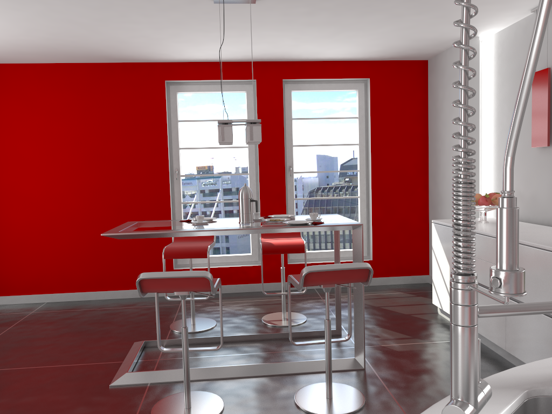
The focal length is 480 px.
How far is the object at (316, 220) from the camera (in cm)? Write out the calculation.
Edge pixels: (305, 219), (322, 219)
Real size: about 12.5 cm
Apparent size = 322 - 305 = 17 px
Distance from the camera = focal length * real size / apparent size = 480 * 12.5 / 17 = 352.9 cm
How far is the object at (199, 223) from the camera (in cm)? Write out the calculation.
Edge pixels: (190, 222), (208, 223)
Real size: about 13.3 cm
Apparent size = sqrt((208 - 190)^2 + (223 - 222)^2) = 18 px
Distance from the camera = focal length * real size / apparent size = 480 * 13.3 / 18 = 354.7 cm
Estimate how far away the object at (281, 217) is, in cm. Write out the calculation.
Edge pixels: (267, 215), (294, 217)
Real size: about 21.6 cm
Apparent size = sqrt((294 - 267)^2 + (217 - 215)^2) = 27 px
Distance from the camera = focal length * real size / apparent size = 480 * 21.6 / 27 = 384.0 cm
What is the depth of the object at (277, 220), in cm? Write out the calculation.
Edge pixels: (264, 219), (290, 219)
Real size: about 18.9 cm
Apparent size = 290 - 264 = 26 px
Distance from the camera = focal length * real size / apparent size = 480 * 18.9 / 26 = 348.9 cm
